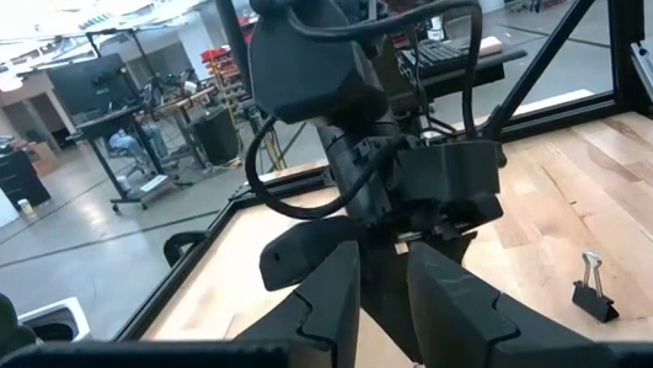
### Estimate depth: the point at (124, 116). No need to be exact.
141 in

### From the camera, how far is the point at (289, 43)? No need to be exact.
8 in

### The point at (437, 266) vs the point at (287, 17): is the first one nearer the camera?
yep

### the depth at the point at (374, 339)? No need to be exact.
15 in

